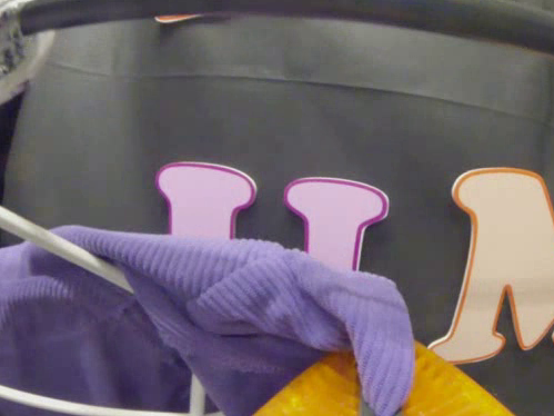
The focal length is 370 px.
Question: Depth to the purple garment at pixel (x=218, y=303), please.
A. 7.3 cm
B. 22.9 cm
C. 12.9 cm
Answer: C.

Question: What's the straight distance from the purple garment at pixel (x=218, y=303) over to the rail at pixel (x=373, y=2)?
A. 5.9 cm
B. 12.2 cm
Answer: B.

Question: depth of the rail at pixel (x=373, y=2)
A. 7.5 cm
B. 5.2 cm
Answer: A.

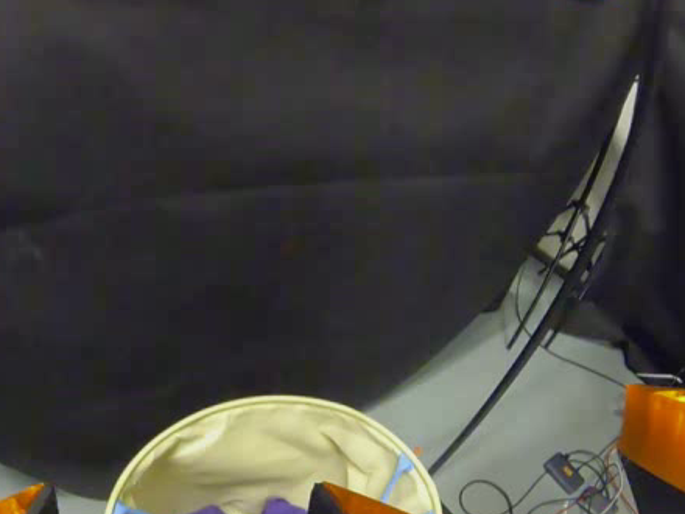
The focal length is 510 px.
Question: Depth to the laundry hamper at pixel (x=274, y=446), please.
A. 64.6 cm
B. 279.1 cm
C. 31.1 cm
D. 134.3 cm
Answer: A.

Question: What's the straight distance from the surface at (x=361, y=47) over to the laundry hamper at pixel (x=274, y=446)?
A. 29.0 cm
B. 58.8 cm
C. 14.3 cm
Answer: B.

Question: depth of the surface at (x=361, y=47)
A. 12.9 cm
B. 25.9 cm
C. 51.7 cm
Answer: C.

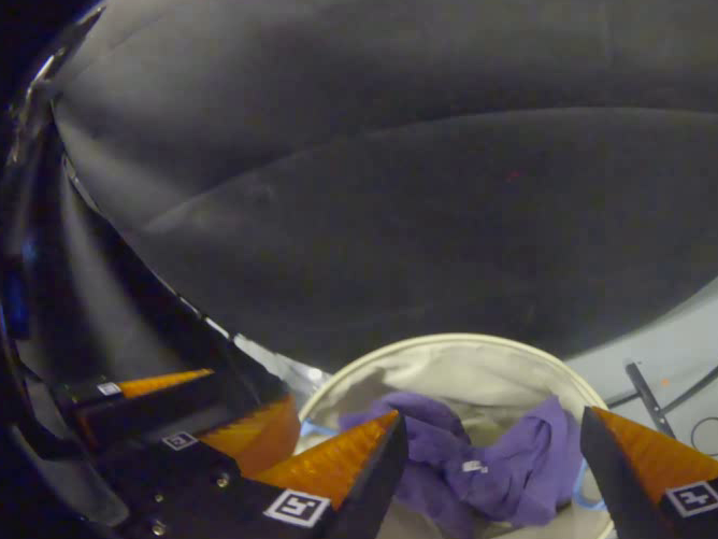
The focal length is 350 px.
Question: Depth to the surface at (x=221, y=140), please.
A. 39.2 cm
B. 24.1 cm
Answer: A.

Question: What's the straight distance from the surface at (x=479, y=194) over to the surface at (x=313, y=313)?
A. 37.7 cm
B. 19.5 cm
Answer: A.

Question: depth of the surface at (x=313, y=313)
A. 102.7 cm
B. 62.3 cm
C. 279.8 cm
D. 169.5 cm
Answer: B.

